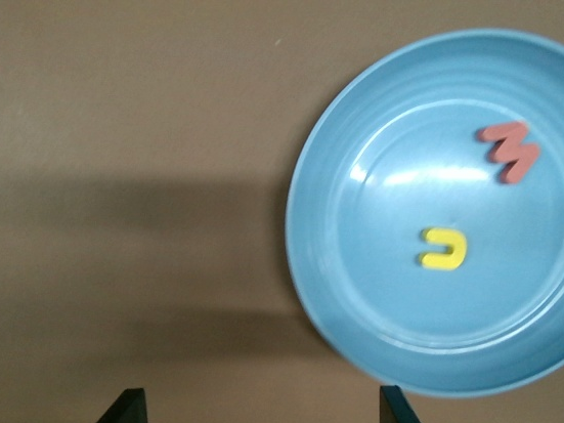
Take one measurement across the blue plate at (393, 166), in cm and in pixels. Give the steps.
Physical size ≈ 19.4 cm
Opposite edges: (450, 34), (450, 395)
Size in the image = 395 - 34 = 361 px
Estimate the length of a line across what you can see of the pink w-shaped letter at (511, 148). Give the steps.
Physical size ≈ 3.2 cm
Opposite edges: (498, 124), (525, 173)
Size in the image = √((525 - 498)² + (173 - 124)²) = 56 px
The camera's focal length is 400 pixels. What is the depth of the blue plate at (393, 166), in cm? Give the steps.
Depth = focal length · physical size / size in the image = 400 · 19.4 / 361 = 21.5 cm
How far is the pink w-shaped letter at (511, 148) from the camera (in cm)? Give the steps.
Depth = focal length · physical size / size in the image = 400 · 3.2 / 56 = 22.9 cm
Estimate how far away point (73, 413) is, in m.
0.256
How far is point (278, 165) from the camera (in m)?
0.230
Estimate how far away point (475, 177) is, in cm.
22.6
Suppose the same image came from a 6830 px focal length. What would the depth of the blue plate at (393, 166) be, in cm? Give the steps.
Depth = focal length · physical size / size in the image = 6830 · 19.4 / 361 = 367.0 cm
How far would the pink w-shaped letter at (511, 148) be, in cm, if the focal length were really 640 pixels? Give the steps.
Depth = focal length · physical size / size in the image = 640 · 3.2 / 56 = 36.6 cm
